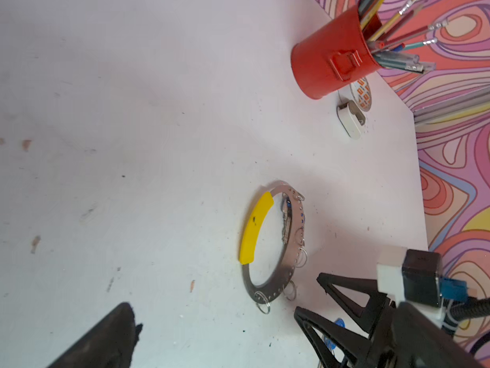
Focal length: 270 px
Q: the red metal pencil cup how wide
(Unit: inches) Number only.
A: 4.3
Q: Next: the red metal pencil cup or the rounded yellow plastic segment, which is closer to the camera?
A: rounded yellow plastic segment
